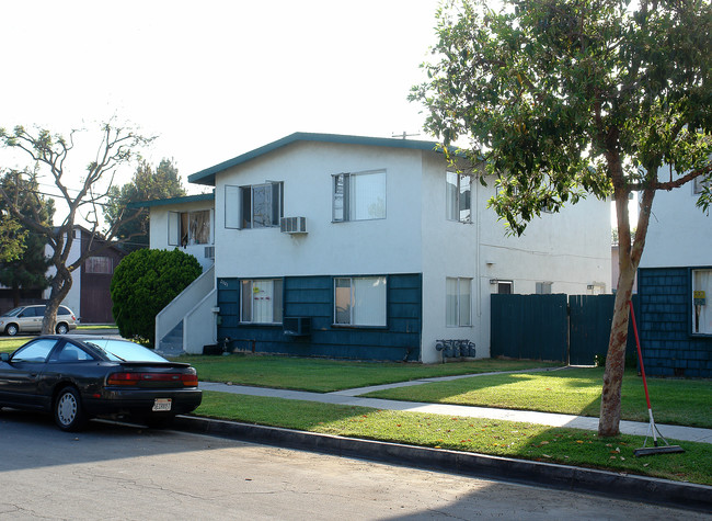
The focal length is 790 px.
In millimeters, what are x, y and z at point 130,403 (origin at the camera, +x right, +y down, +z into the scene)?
(-3088, 1953, 10828)

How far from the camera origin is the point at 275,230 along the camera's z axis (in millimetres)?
24422

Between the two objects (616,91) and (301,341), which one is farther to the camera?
(301,341)

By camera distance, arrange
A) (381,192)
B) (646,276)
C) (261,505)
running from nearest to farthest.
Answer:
(261,505) < (646,276) < (381,192)

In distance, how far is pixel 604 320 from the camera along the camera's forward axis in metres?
21.0

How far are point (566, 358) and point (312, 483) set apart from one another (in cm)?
1497

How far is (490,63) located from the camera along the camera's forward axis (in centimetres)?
1048

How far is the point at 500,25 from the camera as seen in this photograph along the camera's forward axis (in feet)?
33.3

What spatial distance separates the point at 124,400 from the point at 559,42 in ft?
24.3

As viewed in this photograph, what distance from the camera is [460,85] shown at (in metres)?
10.6

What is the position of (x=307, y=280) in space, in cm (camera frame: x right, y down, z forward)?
(-146, 59, 2358)

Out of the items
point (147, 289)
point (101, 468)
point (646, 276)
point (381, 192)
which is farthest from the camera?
point (147, 289)

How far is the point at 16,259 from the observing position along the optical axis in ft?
154

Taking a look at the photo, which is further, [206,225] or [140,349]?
[206,225]

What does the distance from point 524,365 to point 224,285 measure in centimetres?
1020

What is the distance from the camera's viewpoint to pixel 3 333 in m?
39.6

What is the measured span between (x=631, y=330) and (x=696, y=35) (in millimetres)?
11195

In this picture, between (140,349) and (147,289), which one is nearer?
(140,349)

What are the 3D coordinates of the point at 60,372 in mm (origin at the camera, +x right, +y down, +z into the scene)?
(-4236, 1603, 11328)

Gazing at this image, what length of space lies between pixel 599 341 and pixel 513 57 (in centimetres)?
1273

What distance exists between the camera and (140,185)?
191 feet

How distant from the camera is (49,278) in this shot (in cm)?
4912

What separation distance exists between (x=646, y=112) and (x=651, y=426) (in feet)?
12.4
